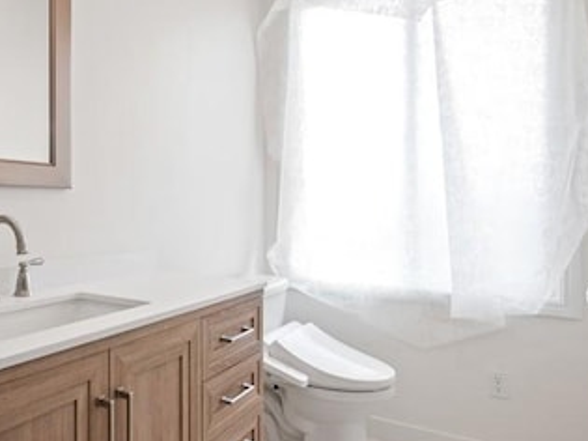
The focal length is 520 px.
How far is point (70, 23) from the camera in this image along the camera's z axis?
4.80ft

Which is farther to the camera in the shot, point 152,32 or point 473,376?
point 473,376

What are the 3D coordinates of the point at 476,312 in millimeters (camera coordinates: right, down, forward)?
(736, 376, 2285)

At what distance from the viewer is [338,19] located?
2.51 m

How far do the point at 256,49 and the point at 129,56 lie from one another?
3.38 ft

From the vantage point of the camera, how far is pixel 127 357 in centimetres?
107

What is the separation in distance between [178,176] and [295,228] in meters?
0.77

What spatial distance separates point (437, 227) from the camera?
2.38 meters

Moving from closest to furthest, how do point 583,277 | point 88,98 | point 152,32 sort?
point 88,98 → point 152,32 → point 583,277

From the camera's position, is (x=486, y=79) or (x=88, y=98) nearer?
(x=88, y=98)

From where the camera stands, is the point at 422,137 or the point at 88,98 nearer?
the point at 88,98

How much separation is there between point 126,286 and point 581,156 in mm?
1761

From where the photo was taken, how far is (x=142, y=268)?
181 centimetres

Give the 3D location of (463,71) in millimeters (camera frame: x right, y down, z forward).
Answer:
(693, -627, 2261)

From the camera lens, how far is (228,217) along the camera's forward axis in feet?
7.94

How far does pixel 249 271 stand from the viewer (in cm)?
262

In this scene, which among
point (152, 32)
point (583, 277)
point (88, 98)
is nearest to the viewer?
point (88, 98)

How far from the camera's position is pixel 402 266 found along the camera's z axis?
243 centimetres

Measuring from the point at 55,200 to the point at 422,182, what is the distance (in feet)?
5.14

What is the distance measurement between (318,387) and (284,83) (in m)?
1.47

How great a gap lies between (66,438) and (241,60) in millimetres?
1985

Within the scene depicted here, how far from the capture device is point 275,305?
2.44 m

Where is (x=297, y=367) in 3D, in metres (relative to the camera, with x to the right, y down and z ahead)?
(0.00, 0.57, 2.08)
